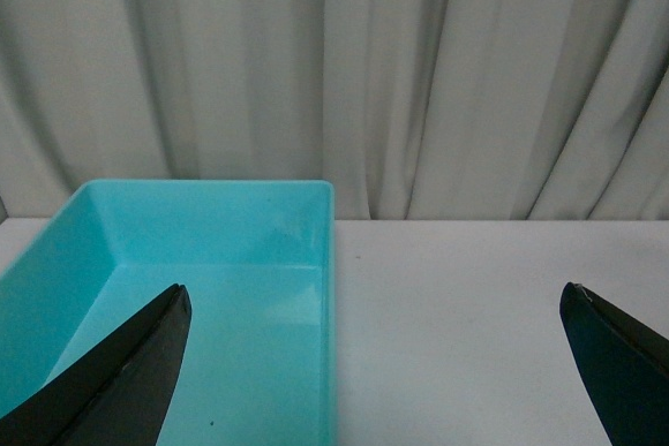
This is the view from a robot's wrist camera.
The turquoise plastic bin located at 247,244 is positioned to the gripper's left.
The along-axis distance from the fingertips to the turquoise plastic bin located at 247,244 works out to 31 cm.
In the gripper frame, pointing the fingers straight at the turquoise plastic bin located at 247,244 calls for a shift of 9 cm left and 22 cm down.
